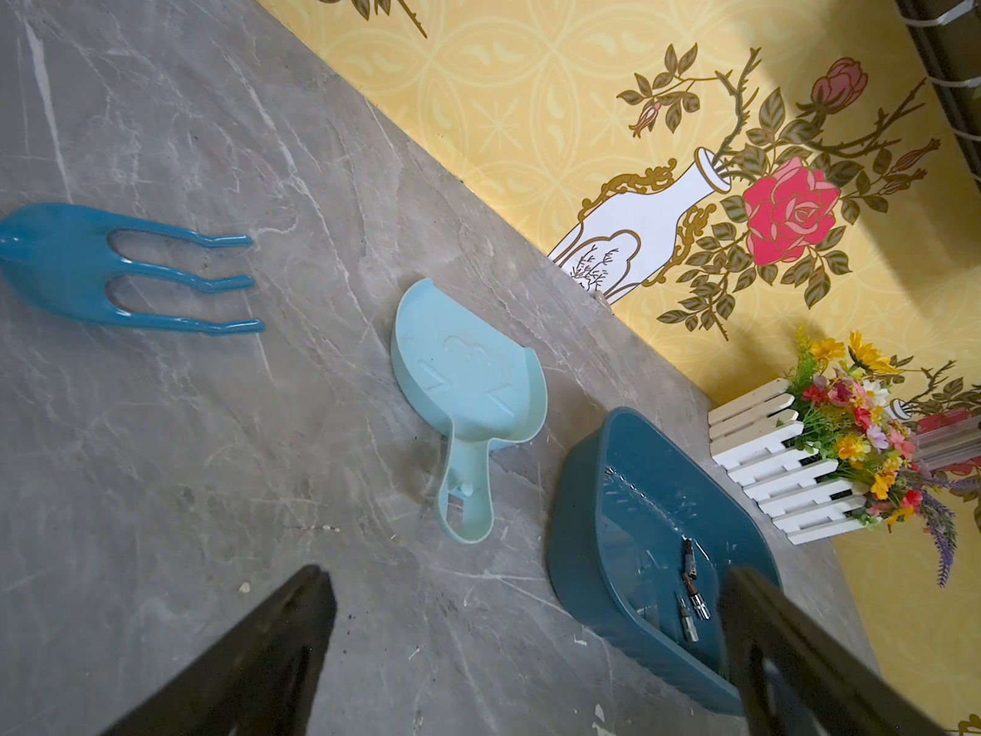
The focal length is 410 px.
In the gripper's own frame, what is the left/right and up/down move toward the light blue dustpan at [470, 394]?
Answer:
Aligning the claw with the light blue dustpan at [470, 394] in the tool frame takes 41 millimetres left and 90 millimetres down.
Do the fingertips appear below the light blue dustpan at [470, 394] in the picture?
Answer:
Yes.
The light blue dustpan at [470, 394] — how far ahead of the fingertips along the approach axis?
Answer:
The light blue dustpan at [470, 394] is 227 millimetres ahead.
